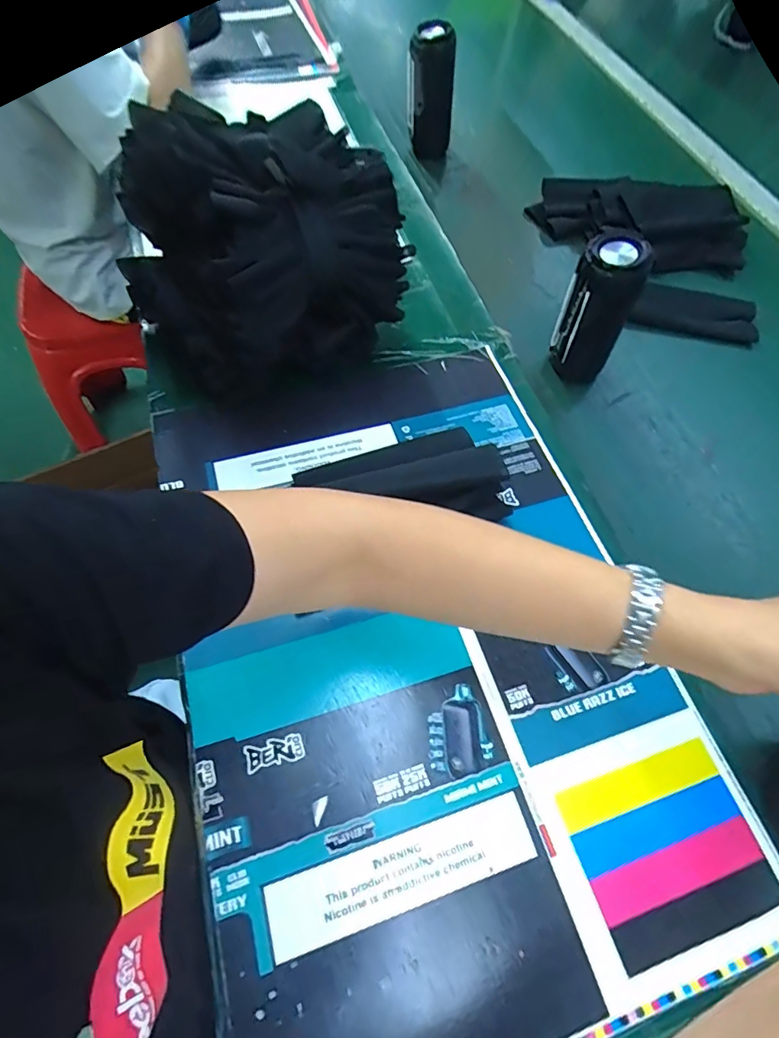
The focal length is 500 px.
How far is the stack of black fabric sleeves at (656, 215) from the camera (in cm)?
69.5
